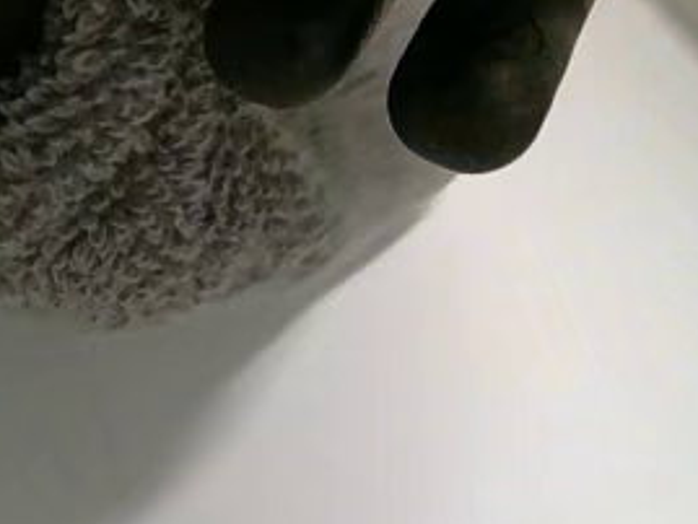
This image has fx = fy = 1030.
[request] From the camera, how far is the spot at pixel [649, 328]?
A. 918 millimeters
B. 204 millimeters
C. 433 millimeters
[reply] C.
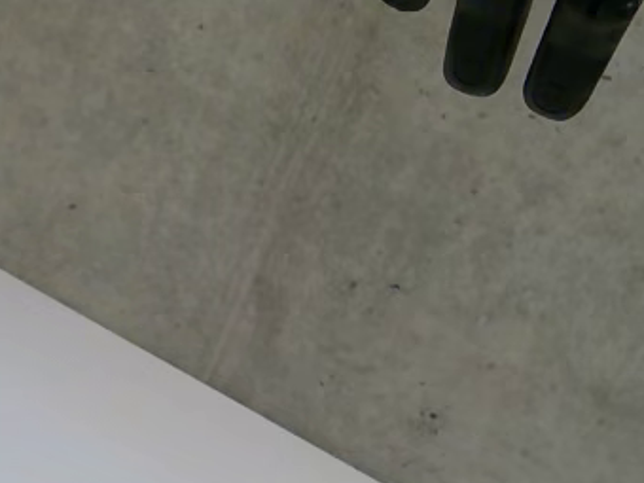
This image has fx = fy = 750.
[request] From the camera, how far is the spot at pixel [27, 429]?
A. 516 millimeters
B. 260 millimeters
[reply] A.
